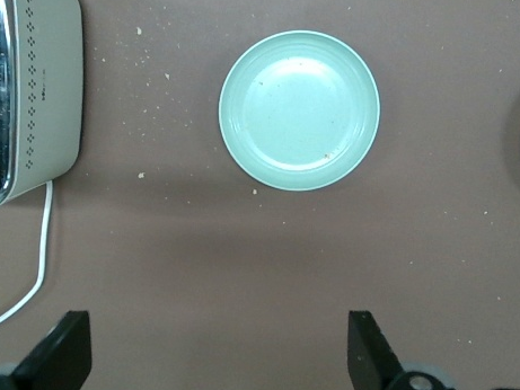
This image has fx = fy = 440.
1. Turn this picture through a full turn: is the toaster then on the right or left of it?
left
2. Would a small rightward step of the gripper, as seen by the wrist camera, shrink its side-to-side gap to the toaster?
no
